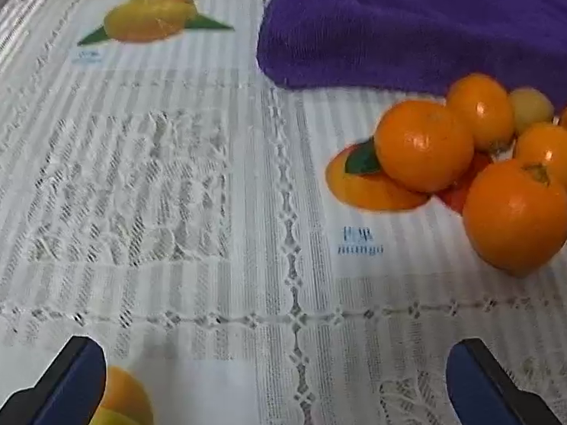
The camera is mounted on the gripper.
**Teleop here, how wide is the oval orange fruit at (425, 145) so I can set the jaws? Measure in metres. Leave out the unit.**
0.038

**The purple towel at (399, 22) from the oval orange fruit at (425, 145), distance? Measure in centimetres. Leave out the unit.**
7.1

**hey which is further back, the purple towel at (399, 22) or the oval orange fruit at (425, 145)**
purple towel

